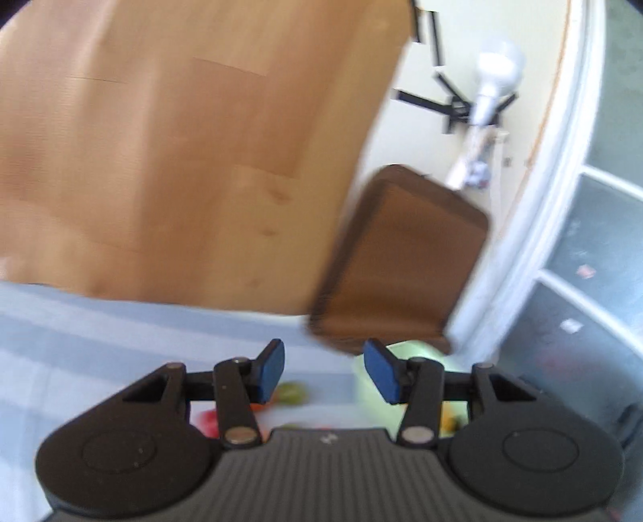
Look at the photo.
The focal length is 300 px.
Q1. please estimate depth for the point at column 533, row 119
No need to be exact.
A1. 53cm.

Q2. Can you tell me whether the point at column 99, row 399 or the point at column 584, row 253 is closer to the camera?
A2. The point at column 99, row 399.

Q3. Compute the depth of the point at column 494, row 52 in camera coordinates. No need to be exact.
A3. 32cm.

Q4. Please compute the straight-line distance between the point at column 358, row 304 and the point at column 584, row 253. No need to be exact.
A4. 51cm.

